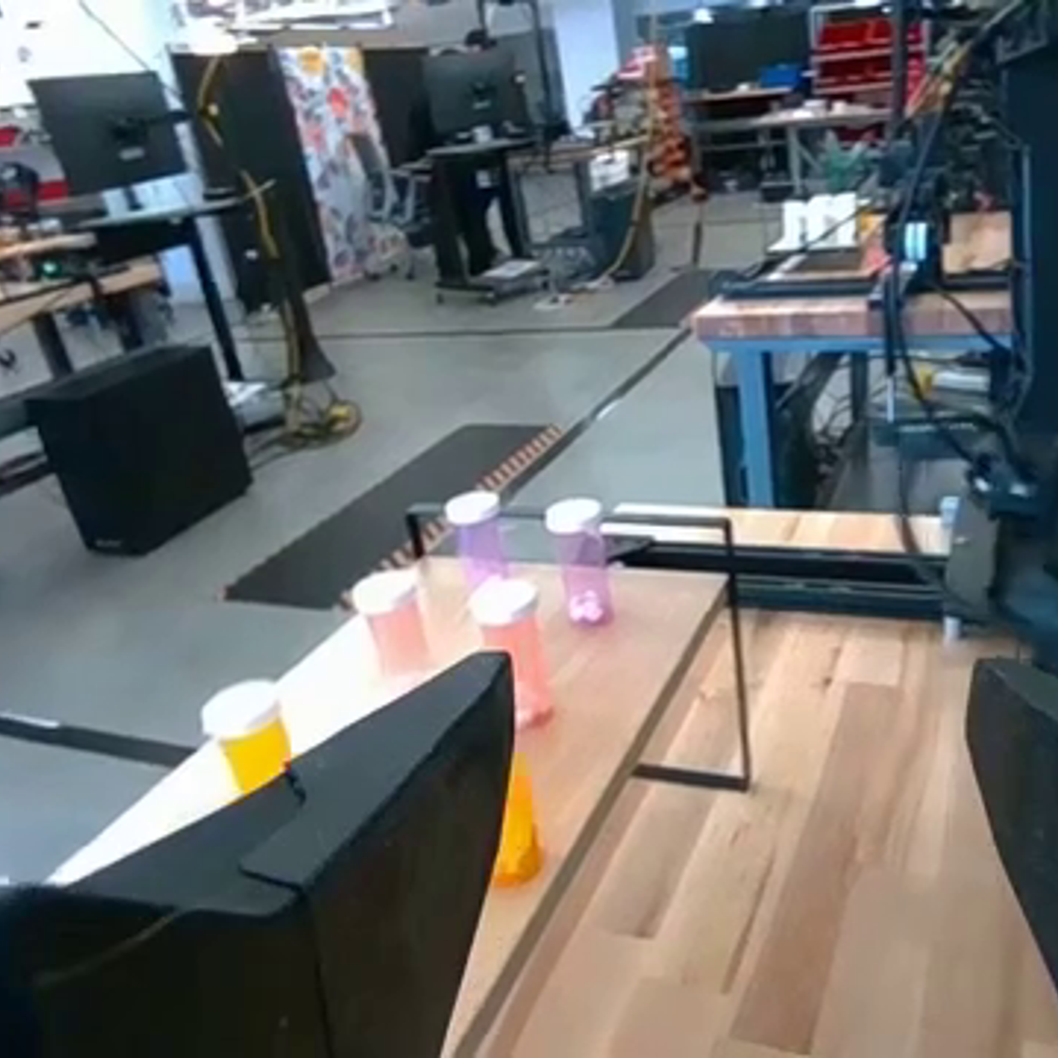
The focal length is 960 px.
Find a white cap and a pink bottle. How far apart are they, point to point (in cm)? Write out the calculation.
White cap: at (245, 706), depth ≈ 34.7 cm
Pink bottle: at (571, 518), depth ≈ 47.2 cm
Gap across the image ≈ 12.8 cm
Depth gap = 47.2 − 34.7 = 12.5 cm
Straight-line distance = √(gap across the image² + depth gap²) = √(12.8² + 12.5²) = 17.9 cm
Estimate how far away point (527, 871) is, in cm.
33.7
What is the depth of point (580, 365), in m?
4.720
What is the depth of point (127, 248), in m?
3.496
